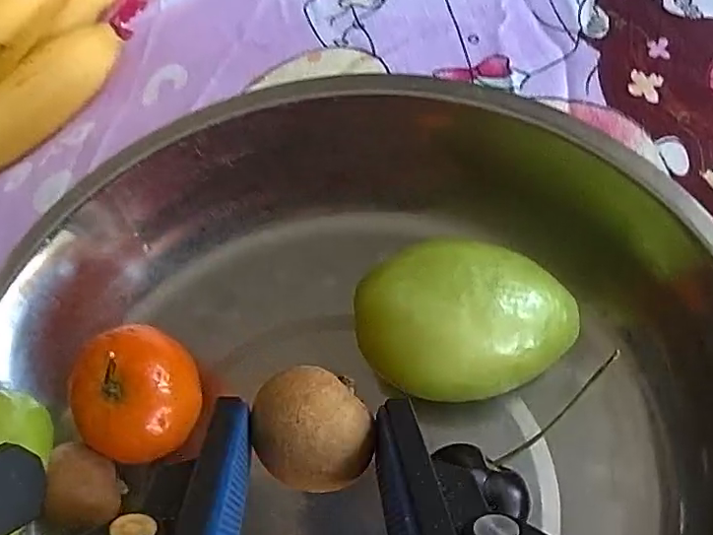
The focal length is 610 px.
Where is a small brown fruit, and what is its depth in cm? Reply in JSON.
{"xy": [311, 427], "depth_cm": 11.4}
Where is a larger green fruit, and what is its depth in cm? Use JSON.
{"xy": [468, 319], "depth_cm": 12.9}
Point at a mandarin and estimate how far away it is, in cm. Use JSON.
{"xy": [136, 393], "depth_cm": 14.7}
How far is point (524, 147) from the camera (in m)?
0.154
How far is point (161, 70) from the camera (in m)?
0.238
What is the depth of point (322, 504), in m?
0.152
